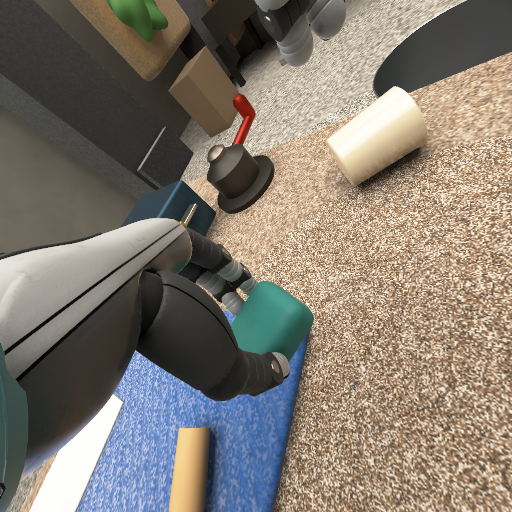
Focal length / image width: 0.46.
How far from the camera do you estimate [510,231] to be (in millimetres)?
228

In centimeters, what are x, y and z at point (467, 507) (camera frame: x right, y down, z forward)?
(14.3, 17.0, 16.9)

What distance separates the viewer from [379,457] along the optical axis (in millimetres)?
208

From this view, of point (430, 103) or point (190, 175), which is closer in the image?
point (430, 103)

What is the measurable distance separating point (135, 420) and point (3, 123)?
2377 millimetres

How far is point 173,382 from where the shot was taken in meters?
0.375

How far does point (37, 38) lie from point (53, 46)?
7.6 cm

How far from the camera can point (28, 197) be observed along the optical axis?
1.819 m

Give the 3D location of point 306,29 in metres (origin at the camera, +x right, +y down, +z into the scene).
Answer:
(0.020, -0.091, 0.101)

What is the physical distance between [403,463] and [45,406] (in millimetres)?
256

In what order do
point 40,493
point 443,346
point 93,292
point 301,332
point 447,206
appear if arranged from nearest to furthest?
point 93,292 → point 301,332 → point 443,346 → point 447,206 → point 40,493

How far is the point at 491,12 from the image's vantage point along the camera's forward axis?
2.358 ft

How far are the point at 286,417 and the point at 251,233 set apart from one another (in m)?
0.292

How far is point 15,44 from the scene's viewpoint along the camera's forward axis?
142.7cm

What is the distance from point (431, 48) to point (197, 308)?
1197mm

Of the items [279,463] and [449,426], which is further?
[279,463]

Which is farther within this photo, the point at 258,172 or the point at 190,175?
the point at 190,175

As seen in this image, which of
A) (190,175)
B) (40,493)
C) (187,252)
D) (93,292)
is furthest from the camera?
(190,175)

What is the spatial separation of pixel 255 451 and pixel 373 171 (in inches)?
13.85

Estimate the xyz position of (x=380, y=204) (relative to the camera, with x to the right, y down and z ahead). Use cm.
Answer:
(16.1, -6.7, 32.4)

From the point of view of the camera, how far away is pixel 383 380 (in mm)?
232

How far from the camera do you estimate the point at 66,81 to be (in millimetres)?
1604

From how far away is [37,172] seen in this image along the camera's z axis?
73.34 inches
